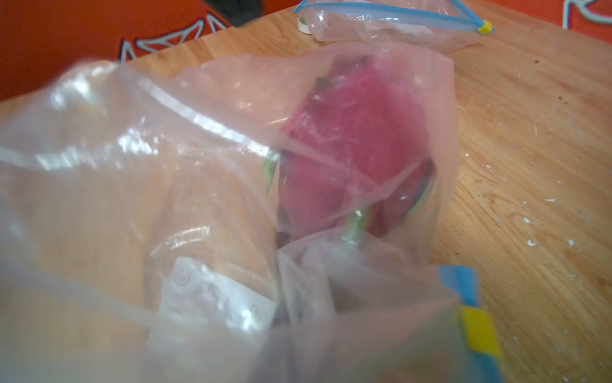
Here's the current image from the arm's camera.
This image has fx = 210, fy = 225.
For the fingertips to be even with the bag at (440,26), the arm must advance 23.5 cm.
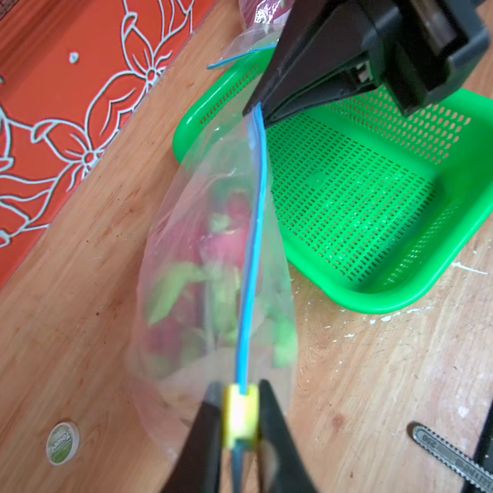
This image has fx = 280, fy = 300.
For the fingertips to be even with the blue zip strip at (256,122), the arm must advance 9.2 cm.
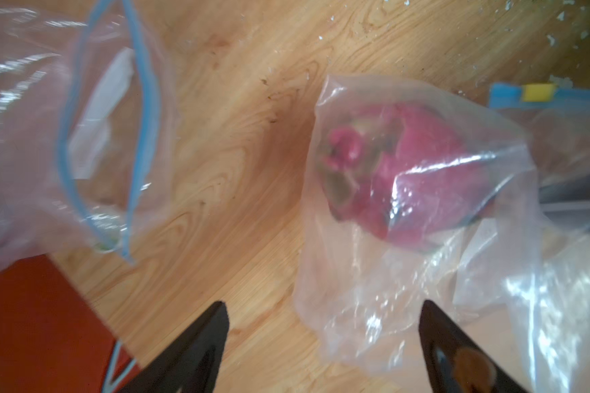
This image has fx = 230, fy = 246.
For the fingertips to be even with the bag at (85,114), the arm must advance 17.5 cm.
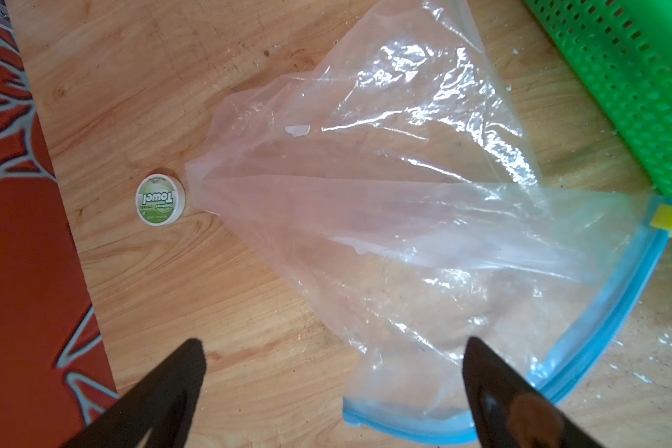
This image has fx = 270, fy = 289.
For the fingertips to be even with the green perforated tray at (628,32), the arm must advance 10.5 cm.
